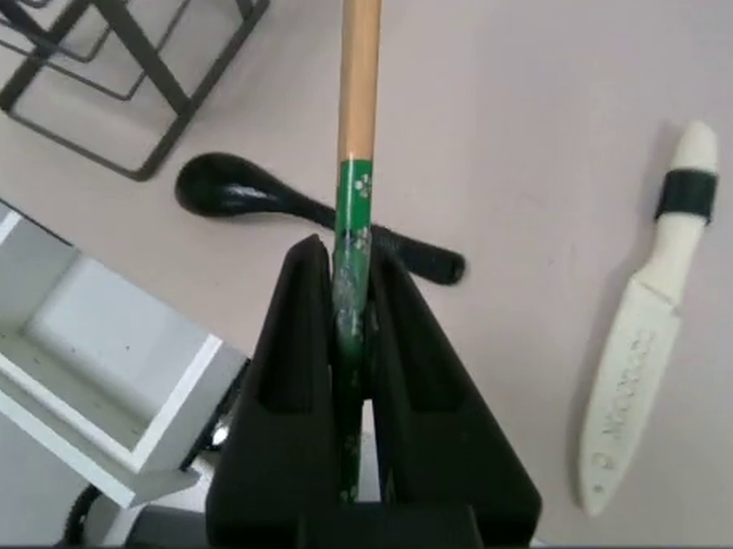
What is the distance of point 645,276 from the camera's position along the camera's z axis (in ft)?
0.89

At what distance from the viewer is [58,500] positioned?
946mm

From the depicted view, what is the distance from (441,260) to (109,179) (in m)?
0.20

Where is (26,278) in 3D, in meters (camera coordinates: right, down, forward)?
(-0.451, 0.006, 0.634)

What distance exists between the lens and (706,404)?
0.869 feet

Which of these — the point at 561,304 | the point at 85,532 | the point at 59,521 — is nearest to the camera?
the point at 561,304

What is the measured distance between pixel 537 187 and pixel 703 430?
0.462ft

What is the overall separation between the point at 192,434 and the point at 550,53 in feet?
1.75

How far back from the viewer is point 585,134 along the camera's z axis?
0.31 m

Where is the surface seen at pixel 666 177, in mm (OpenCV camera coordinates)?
(154, -50, 287)

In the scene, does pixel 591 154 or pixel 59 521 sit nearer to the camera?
pixel 591 154

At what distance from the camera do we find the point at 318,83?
1.028ft

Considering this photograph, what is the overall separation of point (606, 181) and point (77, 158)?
305 mm

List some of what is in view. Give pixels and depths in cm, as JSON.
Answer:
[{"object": "white knife", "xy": [641, 366], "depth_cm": 25.9}, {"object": "black spoon", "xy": [245, 190], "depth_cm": 26.6}]

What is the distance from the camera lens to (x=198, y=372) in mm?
526

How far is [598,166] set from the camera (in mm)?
301

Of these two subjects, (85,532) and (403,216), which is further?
(85,532)

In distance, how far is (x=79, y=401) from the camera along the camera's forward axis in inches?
22.21
